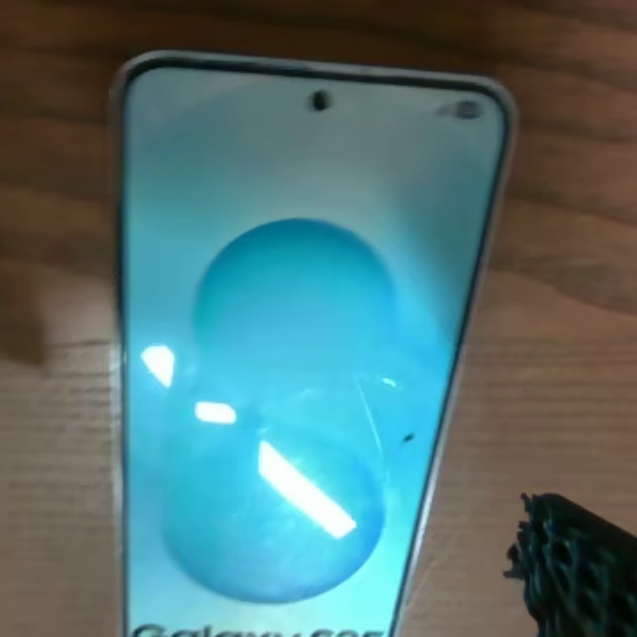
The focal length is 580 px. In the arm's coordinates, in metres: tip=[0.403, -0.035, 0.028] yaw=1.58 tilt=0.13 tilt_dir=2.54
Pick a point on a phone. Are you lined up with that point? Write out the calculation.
Phone: pixel (311, 170)
Going straight down, the gripper lands at: (226, 437)
Gap right in the picture ≈ 0.015 m
Gap up in the picture ≈ 0.055 m
Picture right, in the arm's axes = (cos(yaw), sin(yaw)) = (cos(1.58), sin(1.58)) = (-0.009, 1.000)
Picture up, in the arm's axes = (-sin(yaw), cos(yaw)) = (-1.000, -0.009)
Move = gap right × picture right + gap up × picture up = 0.015 × (-0.009, 1.000) + 0.055 × (-1.000, -0.009) = (-0.055, 0.015) m
New position = tip + move = (0.403, -0.035) + (-0.055, 0.015) = (0.348, -0.020) m
Length of the move = √((-0.055)² + 0.015²) = 0.057 m
Lined up (within 0.02 m)? 0.057 ≥ 0.02, so no
